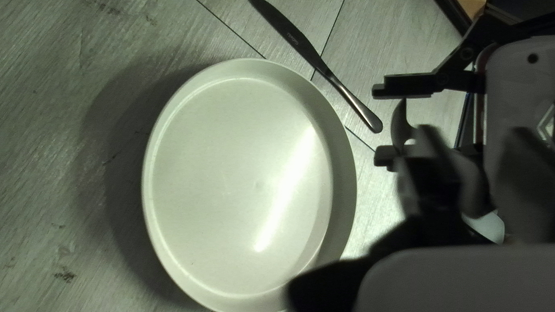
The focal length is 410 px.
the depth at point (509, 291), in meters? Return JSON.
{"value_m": 0.069}
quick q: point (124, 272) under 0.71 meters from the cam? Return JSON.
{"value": true}
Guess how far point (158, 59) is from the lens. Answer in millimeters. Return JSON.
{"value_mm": 390}
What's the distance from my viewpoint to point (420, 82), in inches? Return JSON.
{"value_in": 11.1}
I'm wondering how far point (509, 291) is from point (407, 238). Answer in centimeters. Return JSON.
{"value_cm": 3.9}
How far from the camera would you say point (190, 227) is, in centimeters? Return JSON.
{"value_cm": 38.8}
